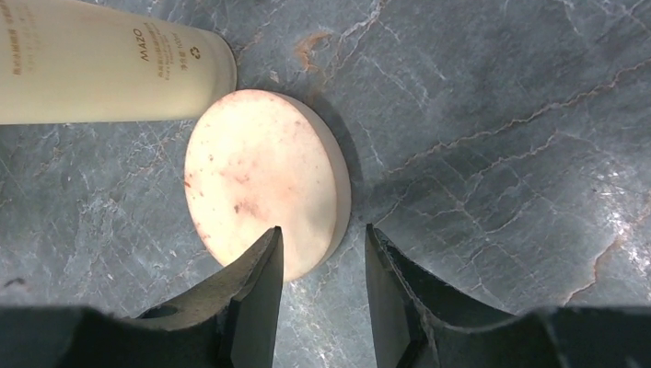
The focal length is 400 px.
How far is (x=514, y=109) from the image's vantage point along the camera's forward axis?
133 mm

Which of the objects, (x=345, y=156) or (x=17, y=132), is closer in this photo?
(x=345, y=156)

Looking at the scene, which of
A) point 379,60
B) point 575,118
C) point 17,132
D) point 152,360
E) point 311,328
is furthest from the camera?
point 17,132

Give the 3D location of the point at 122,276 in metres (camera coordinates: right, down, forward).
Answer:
(-0.135, 0.062, 0.263)

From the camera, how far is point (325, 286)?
182 mm

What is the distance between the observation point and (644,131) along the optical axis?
0.117 m

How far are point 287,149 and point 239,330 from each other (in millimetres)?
101

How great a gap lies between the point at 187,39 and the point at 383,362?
14.4 centimetres

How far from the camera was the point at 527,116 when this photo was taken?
0.432ft

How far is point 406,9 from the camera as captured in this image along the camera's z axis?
146mm

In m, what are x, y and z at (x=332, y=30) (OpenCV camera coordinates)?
(0.003, -0.062, 0.162)

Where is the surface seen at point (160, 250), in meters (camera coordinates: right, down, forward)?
(-0.099, 0.040, 0.238)

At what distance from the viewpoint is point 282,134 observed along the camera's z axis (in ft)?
0.543

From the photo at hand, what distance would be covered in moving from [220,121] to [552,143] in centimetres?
13.3

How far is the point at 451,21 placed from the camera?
0.139m

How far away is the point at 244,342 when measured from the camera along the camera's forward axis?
0.076 metres

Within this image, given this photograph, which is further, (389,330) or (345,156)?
(345,156)

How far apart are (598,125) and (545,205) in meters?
0.029

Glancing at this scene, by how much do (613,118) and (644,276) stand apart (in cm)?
5.0

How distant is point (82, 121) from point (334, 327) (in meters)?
0.135

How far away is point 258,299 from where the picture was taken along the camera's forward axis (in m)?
0.091

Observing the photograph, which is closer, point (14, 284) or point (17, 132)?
point (17, 132)

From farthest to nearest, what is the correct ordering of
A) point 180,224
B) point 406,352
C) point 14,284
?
point 14,284, point 180,224, point 406,352
